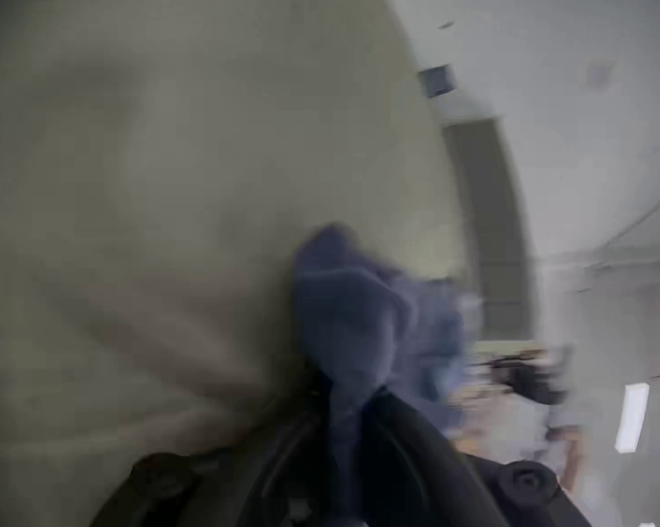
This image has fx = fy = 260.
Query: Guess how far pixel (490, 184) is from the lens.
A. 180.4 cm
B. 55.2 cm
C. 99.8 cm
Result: C.
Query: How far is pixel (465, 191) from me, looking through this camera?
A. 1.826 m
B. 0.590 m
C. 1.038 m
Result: C.
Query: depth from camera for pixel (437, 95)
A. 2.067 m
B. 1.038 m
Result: B.
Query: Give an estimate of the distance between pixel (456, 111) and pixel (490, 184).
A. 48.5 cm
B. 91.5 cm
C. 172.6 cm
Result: A.
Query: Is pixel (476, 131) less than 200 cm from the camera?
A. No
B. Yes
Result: B.
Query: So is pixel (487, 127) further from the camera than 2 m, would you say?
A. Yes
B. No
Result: B.
